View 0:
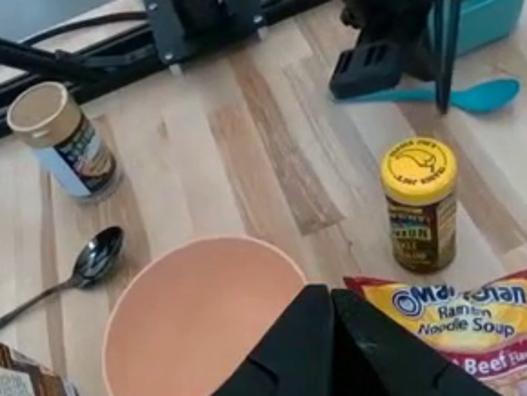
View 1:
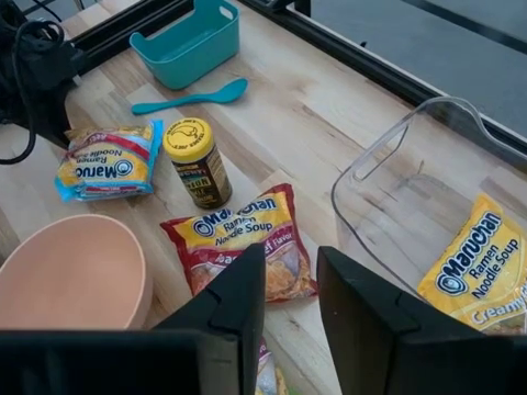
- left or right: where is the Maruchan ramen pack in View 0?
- Right
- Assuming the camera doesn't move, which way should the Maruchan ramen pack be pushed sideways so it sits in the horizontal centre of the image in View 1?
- Right
